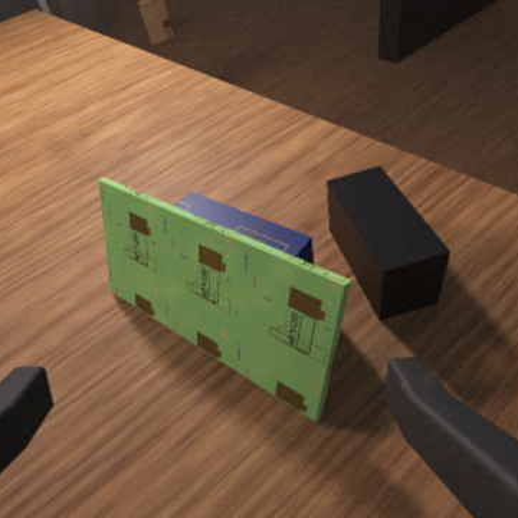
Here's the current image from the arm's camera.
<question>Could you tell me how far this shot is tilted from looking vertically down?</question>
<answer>44°.</answer>
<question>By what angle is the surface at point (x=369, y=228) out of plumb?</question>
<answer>90°.</answer>
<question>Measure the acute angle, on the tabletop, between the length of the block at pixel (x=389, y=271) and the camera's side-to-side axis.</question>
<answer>76°.</answer>
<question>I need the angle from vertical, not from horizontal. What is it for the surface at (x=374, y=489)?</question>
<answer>90°.</answer>
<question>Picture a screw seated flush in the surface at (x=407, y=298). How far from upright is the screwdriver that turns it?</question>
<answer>90°.</answer>
